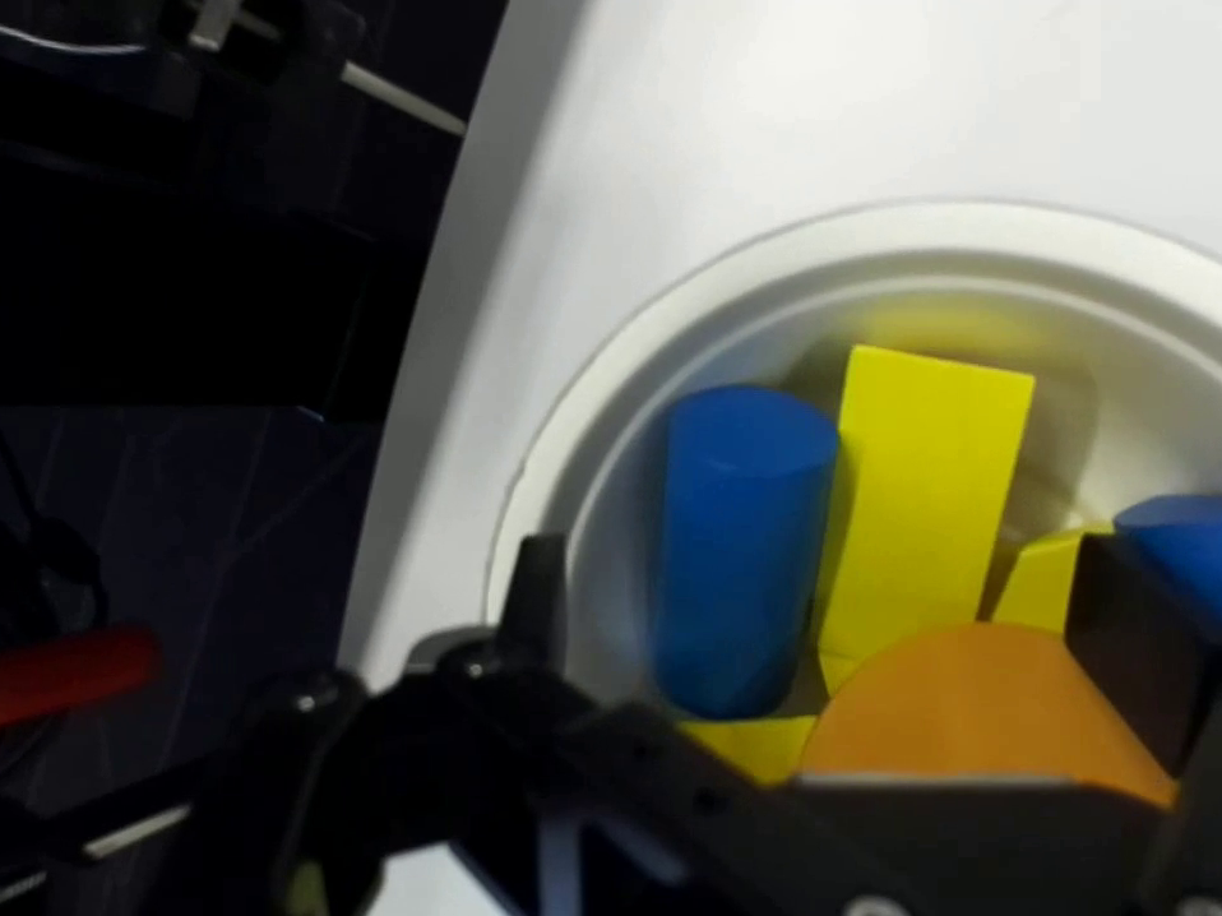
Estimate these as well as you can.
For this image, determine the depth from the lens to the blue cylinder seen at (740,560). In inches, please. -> 6.4
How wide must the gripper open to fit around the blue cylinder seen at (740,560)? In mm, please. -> 29
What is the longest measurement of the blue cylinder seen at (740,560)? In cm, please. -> 6.2
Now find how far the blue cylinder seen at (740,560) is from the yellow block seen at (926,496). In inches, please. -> 1.4
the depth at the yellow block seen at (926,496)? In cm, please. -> 16.6
